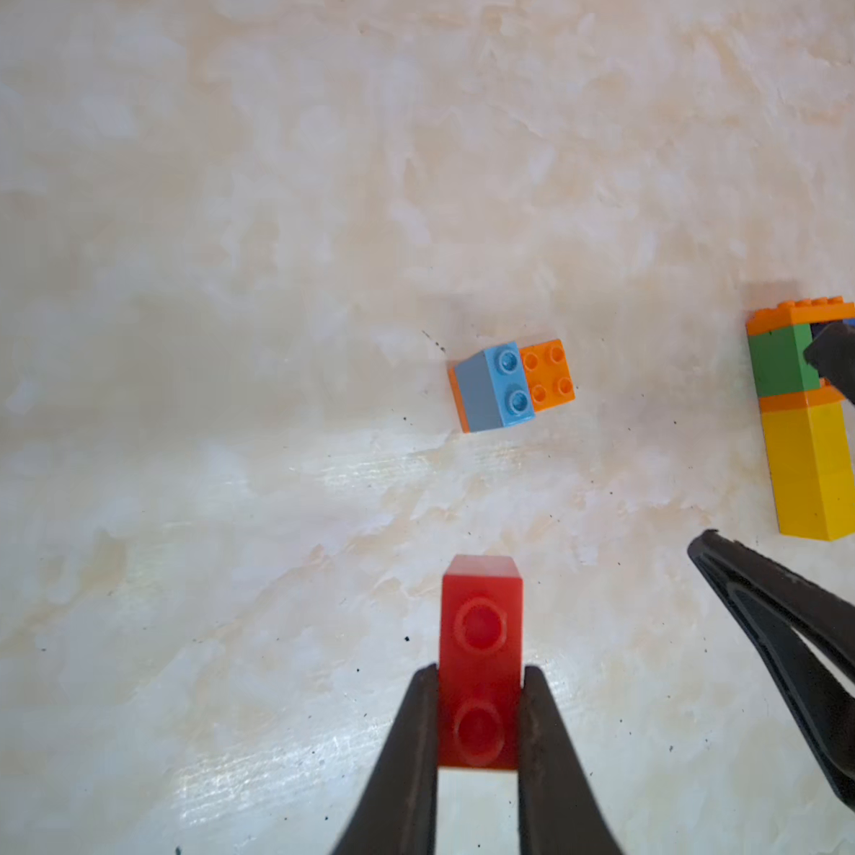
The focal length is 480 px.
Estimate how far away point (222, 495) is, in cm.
20.2
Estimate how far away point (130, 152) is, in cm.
20.0
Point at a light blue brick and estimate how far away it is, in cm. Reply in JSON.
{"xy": [502, 383], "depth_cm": 20.1}
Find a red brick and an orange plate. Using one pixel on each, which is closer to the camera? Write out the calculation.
Red brick: at (480, 618), depth ≈ 8.7 cm
Orange plate: at (550, 371), depth ≈ 23.7 cm
Compare the depths: 8.7 < 23.7
Closer: red brick
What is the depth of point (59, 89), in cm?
19.3
